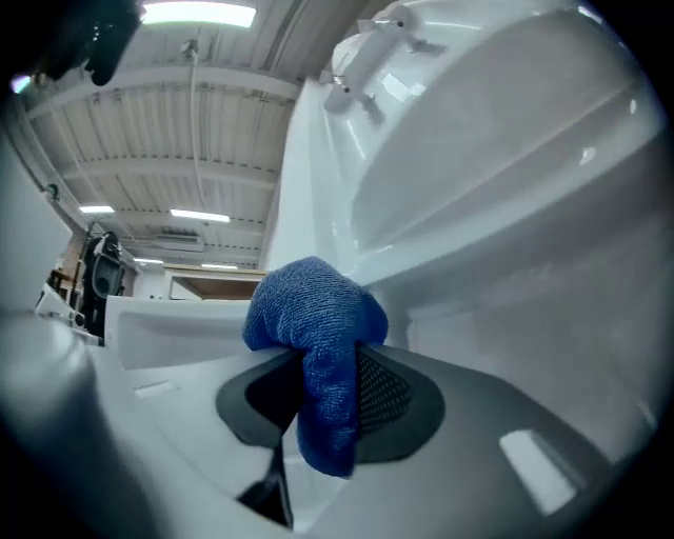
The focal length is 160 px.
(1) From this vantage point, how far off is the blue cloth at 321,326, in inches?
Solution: Around 3.2 inches.
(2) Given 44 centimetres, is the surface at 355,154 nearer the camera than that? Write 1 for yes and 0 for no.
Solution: 1
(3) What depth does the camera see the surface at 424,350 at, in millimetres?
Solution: It's about 121 millimetres away.
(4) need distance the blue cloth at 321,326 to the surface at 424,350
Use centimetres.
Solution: That's roughly 10.4 centimetres.
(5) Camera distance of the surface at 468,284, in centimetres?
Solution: Roughly 8.6 centimetres from the viewpoint.
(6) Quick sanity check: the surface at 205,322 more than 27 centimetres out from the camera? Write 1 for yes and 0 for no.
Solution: 0
